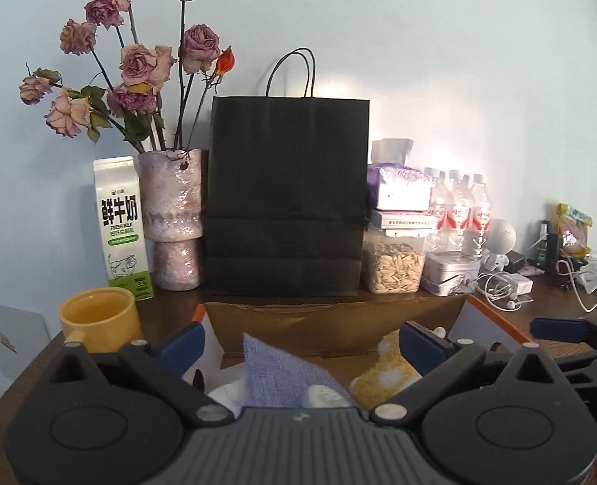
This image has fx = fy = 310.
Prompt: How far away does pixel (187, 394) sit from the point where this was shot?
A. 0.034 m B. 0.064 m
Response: B. 0.064 m

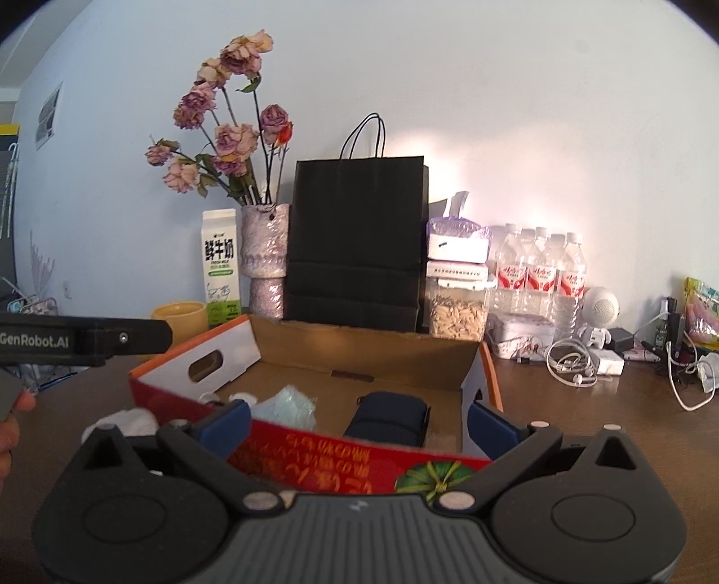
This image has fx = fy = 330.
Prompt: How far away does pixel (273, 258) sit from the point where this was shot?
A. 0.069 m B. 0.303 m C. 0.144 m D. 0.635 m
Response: D. 0.635 m

